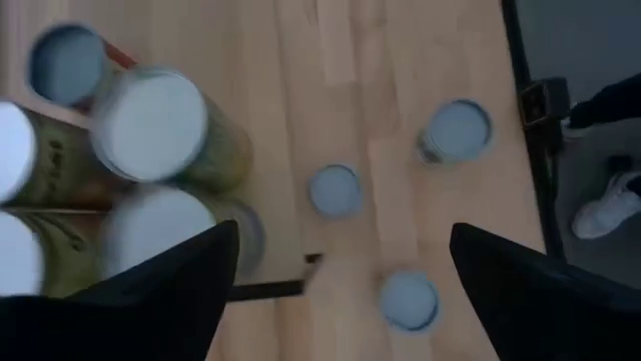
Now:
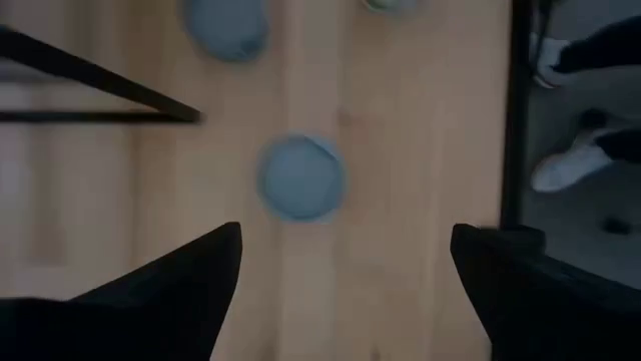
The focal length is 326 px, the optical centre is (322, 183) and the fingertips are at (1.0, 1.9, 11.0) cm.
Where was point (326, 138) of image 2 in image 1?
[412, 266]
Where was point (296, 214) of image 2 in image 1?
[411, 326]
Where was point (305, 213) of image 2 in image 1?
[417, 324]
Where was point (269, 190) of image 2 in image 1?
[390, 314]
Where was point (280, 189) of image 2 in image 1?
[398, 312]
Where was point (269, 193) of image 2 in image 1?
[391, 316]
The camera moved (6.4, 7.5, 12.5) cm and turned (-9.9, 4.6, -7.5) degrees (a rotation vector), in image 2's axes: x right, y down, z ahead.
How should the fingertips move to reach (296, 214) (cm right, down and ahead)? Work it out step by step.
Match in image 1: (411, 326)
Lens distortion: small
Corrected for the turn = (411, 326) rotated by (9.9, -4.6, 7.5) degrees = (365, 269)
Parallax in x = 365 - 296 = 69 px
Pixels from centre = 365 - 322 = 43 px
Depth = (focal length * move right - pixels from centre * move ahead) / parallax = (326 * 6.4 - 43 * 12.5) / 69 = (2086.4 - 537.5) / 69 = 1548.9 / 69 = 22.4 cm
Right of the camera = (x - centre x) * depth / focal length = (296 - 322) * 22.4 / 326 = -1.8 cm
Down from the camera = (y - centre y) * depth / focal length = (214 - 183) * 22.4 / 326 = 2.1 cm
From the fingertips = (right, down, depth) - fingertips = (-1.8, 2.1, 22.4) - (1.0, 1.9, 11.0) = (-2.8, 0.2, 11.4) cm
Between the fingers? no
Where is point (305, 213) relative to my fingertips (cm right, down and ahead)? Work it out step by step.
Match in image 1: (417, 324)
Lens distortion: small
Corrected for the turn = (417, 324) rotated by (9.9, -4.6, 7.5) degrees = (370, 268)
Parallax in x = 370 - 305 = 65 px
Pixels from centre = 370 - 322 = 48 px
Depth = (focal length * move right - pixels from centre * move ahead) / parallax = (326 * 6.4 - 48 * 12.5) / 65 = (2086.4 - 600) / 65 = 1486.4 / 65 = 22.9 cm
Right of the camera = (x - centre x) * depth / focal length = (305 - 322) * 22.9 / 326 = -1.2 cm
Down from the camera = (y - centre y) * depth / focal length = (213 - 183) * 22.9 / 326 = 2.1 cm
From the fingertips = (right, down, depth) - fingertips = (-1.2, 2.1, 22.9) - (1.0, 1.9, 11.0) = (-2.2, 0.2, 11.9) cm
Between the fingers? no
